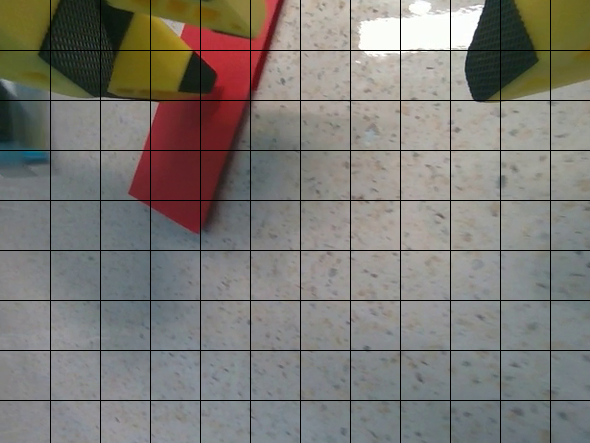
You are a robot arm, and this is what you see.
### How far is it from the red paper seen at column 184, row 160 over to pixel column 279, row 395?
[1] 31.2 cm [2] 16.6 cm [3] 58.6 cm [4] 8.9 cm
[2]

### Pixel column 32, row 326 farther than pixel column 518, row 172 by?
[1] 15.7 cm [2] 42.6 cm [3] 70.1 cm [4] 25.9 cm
[4]

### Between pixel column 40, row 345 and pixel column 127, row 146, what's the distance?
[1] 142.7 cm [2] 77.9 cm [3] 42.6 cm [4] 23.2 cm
[4]

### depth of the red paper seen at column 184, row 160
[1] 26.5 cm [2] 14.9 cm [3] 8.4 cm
[1]

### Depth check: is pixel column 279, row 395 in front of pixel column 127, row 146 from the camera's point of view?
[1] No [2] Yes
[2]

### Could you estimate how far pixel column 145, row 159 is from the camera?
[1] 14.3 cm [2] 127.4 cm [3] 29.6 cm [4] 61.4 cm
[3]

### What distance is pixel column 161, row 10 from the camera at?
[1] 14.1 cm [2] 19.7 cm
[1]

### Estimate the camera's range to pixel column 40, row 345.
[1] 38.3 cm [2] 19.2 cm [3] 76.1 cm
[1]

